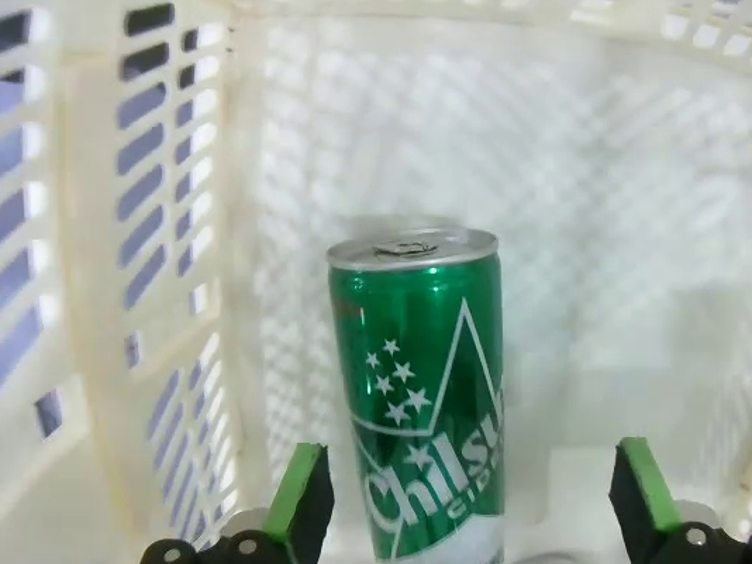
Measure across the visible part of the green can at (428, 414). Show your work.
Actual size ≈ 4.4 cm
Edges: (351, 419), (501, 411)
Apparent size = √((501 - 351)² + (419 - 411)²) = 150 px
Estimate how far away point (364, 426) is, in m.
0.142
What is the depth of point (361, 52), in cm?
15.3
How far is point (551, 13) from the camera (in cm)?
13.7
